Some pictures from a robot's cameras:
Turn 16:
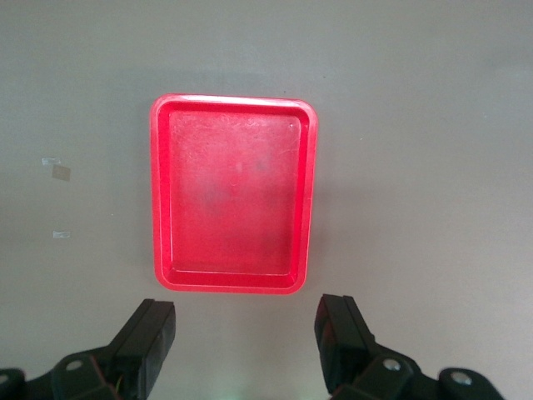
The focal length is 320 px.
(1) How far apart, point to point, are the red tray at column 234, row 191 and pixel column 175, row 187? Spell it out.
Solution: Ten centimetres
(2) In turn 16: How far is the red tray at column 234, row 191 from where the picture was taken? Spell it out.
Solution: Fifty-six centimetres
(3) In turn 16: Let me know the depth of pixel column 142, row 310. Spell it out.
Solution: Nineteen centimetres
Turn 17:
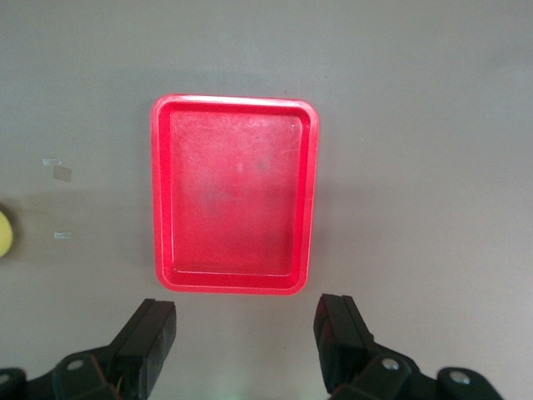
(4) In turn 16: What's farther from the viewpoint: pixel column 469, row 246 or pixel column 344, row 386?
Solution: Pixel column 469, row 246
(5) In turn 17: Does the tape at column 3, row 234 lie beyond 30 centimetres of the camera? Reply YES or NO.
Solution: YES
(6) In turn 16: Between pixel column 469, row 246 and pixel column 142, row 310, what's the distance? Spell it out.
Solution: Sixty centimetres
